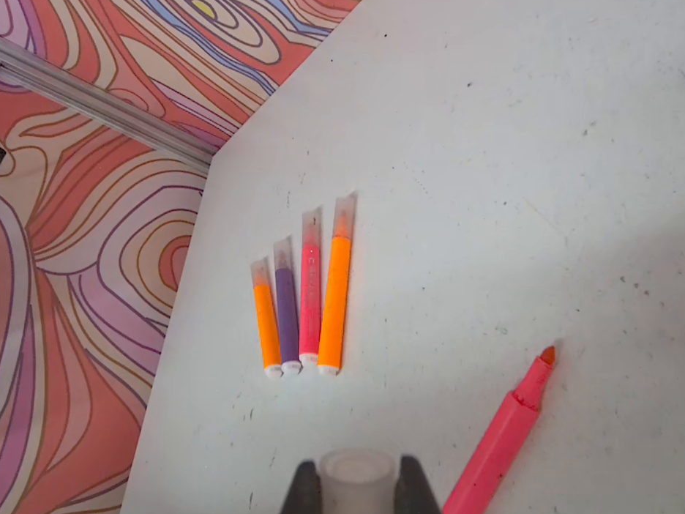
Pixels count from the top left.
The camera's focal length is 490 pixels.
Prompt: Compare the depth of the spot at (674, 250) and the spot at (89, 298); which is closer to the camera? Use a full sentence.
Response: Looking at the spot at (674, 250) and the spot at (89, 298), what sits nearer the lens is the spot at (674, 250).

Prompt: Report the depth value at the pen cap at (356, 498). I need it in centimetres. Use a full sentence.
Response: The pen cap at (356, 498) lies at roughly 9.2 cm from the camera.

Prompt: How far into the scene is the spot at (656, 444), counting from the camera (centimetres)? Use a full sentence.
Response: Measured from the camera, the spot at (656, 444) is 18.3 cm away.

